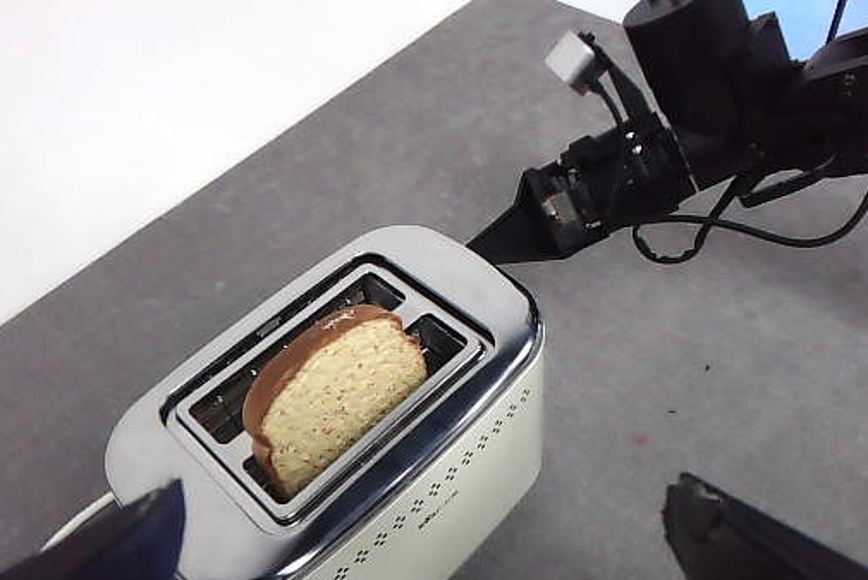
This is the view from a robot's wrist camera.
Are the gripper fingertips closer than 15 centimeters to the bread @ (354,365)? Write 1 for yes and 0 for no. 0
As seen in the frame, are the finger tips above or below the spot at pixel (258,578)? above
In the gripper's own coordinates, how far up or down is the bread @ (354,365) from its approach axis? 8.3 centimeters down
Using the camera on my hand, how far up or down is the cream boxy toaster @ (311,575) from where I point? 17.2 centimeters down
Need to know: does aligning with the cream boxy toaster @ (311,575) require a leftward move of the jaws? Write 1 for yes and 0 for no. 1
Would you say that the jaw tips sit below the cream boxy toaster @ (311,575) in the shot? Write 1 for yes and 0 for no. 0
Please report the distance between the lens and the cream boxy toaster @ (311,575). 38.9 centimeters
